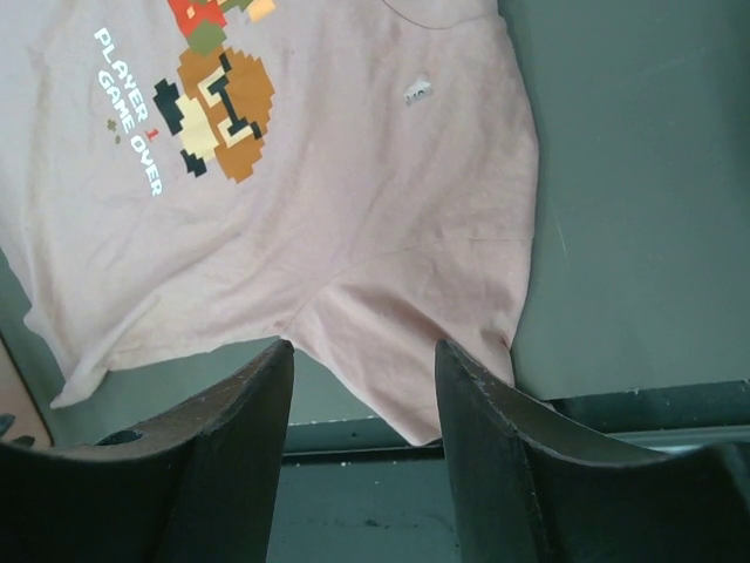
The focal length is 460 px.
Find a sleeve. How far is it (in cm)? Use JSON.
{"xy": [373, 325], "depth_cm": 34.4}
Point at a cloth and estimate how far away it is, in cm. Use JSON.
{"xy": [230, 170], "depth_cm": 37.0}
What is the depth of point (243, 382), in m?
0.102
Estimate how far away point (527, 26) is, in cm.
25.5
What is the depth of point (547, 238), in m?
0.284
